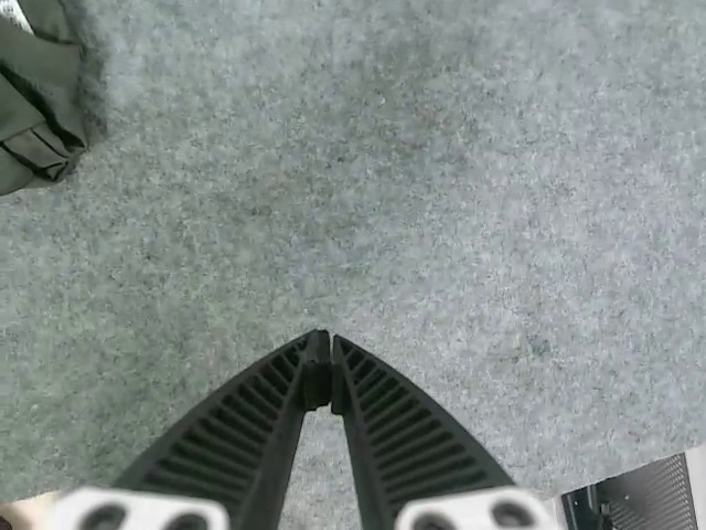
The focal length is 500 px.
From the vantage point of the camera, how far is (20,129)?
0.209 metres

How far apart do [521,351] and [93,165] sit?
10.38 inches

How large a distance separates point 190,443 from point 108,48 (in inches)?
8.71

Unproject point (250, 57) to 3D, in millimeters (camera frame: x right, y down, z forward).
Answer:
(-58, -107, 258)

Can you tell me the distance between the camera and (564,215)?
0.320 m

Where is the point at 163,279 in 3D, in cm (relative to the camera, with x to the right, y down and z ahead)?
(-10.1, 0.7, 25.2)

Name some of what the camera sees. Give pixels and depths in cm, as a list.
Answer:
- olive shirt (34, 87): 21.5 cm

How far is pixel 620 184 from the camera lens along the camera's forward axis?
33.1 centimetres

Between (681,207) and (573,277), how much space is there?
10.0 cm

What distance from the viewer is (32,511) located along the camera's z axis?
244mm

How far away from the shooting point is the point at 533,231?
31.4 cm

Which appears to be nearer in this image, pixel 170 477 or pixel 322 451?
pixel 170 477

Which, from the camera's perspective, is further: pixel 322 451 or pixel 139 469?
pixel 322 451

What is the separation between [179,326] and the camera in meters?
0.256

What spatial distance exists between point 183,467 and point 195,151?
0.200 m

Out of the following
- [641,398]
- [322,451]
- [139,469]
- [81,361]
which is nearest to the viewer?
[139,469]

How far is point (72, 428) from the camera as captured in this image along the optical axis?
0.797 feet

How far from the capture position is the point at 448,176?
0.295 m
